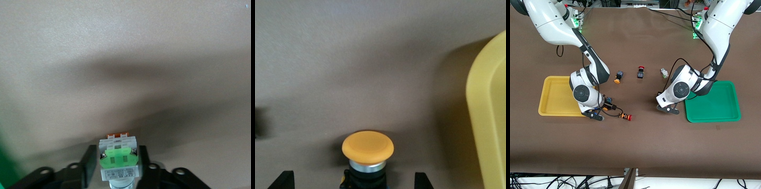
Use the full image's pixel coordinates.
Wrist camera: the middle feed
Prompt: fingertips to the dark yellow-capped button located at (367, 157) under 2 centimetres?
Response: no

